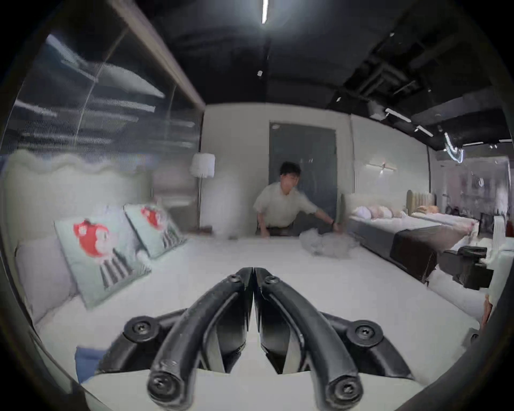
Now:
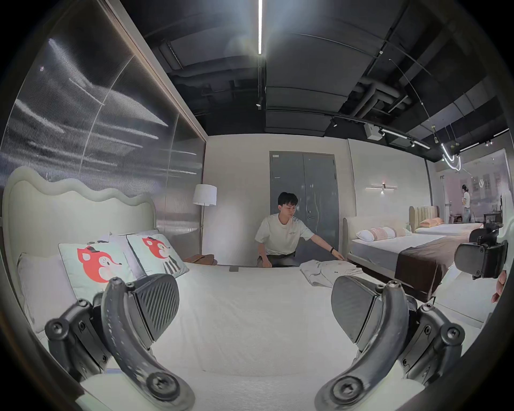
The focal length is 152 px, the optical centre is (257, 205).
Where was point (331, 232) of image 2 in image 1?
[328, 207]
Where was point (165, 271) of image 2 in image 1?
[164, 242]
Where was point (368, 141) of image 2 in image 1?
[371, 119]
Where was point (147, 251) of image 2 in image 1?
[145, 223]
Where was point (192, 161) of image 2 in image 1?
[190, 131]
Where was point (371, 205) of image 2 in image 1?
[370, 183]
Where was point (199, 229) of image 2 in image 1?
[196, 200]
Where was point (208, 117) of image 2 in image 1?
[206, 85]
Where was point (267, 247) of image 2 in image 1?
[266, 218]
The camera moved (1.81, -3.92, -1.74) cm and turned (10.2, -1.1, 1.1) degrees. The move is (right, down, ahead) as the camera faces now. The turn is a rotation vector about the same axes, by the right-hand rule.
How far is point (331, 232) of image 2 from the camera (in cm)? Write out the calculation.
In image 1: (328, 207)
Lens distortion: too large to triangulate
Depth ≈ 285.1 cm
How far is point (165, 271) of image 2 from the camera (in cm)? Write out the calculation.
In image 1: (164, 242)
Lens distortion: too large to triangulate
Depth ≈ 85.2 cm
